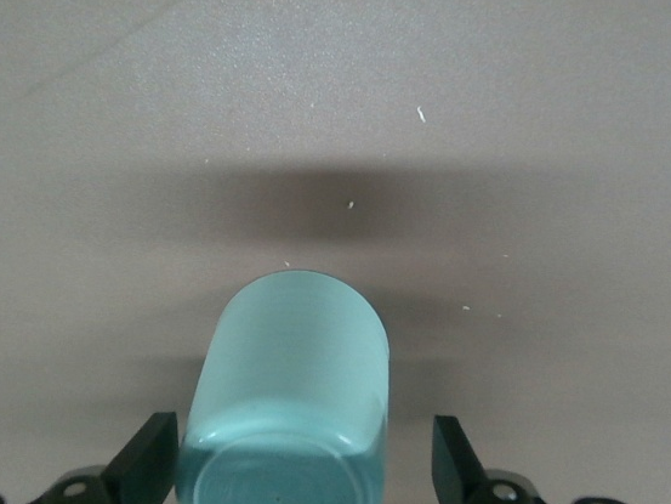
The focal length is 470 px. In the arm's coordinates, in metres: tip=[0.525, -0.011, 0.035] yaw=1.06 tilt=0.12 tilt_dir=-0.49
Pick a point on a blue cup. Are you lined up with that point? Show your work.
Blue cup: at (282, 470)
Going straight down, the gripper lands at: (309, 430)
Offset right in the image ~ -0.003 m
Offset up in the image ~ 0.020 m (measured in the arm's xy plane; from this camera angle, the point appears below the landing spot)
Image right, in the arm's axes = (cos(yaw), sin(yaw)) = (cos(1.06), sin(1.06)) = (0.489, 0.872)
Image up, in the arm's axes = (-sin(yaw), cos(yaw)) = (-0.872, 0.489)
Move = offset right * image right + offset up * image up = -0.003 * (0.489, 0.872) + 0.020 * (-0.872, 0.489) = (-0.019, 0.007) m
Goal = tip + move = (0.525, -0.011) + (-0.019, 0.007) = (0.506, -0.004) m
Distance to move = sqrt((-0.019)**2 + 0.007**2) = 0.02025 m
Lined up (within 0.02 m)? 0.02025 >= 0.02, so no
